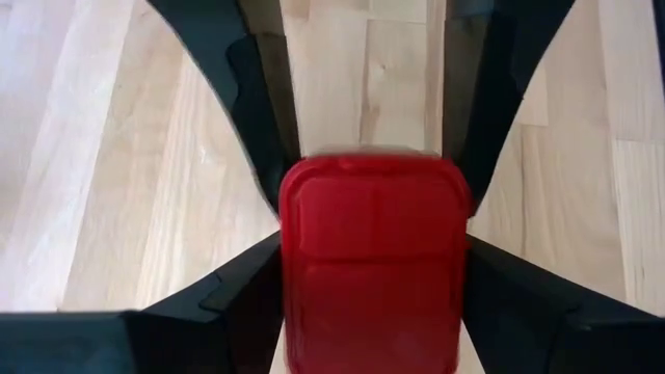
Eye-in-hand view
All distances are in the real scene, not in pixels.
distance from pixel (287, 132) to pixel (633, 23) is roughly 337 mm
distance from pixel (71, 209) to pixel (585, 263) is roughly 357 mm
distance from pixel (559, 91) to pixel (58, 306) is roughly 386 mm
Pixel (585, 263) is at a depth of 229 mm.
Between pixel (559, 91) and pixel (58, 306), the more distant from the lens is pixel (559, 91).
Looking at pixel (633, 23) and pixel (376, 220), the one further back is pixel (633, 23).
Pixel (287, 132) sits 83 mm from the camera.
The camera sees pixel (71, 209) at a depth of 231 mm.
